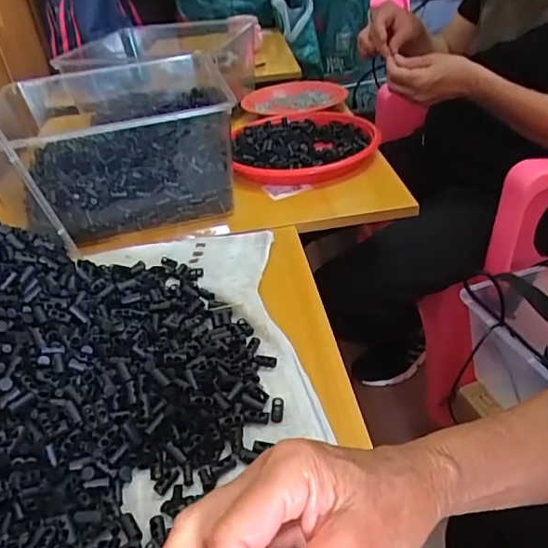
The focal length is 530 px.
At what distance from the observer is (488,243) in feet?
2.479

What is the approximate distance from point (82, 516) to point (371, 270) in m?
0.532

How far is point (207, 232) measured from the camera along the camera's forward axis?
654mm

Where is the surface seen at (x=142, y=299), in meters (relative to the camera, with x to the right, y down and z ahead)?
(-0.123, 0.024, 0.504)

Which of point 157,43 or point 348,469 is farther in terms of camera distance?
point 157,43

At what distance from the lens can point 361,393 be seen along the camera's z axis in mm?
1052

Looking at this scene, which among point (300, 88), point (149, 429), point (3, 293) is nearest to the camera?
point (149, 429)

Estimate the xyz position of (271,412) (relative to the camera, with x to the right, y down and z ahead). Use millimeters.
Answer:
(-2, 105, 400)

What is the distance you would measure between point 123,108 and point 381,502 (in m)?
1.009

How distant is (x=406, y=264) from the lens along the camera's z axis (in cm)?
77.1

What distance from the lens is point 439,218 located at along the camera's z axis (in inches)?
32.42

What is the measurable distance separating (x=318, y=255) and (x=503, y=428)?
50.6 cm

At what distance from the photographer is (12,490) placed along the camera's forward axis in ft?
1.137

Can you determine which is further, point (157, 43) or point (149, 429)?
point (157, 43)

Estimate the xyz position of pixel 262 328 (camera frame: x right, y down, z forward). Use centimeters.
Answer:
(-1.0, 4.9, 47.4)

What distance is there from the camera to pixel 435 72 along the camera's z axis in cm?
73.7

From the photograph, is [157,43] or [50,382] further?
[157,43]

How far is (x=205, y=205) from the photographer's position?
0.652 metres

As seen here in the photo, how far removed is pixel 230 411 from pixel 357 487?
172 millimetres

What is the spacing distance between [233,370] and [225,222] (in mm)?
286

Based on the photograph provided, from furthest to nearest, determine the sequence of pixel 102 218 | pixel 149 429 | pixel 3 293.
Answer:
pixel 102 218, pixel 3 293, pixel 149 429

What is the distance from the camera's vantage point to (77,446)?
1.236 ft
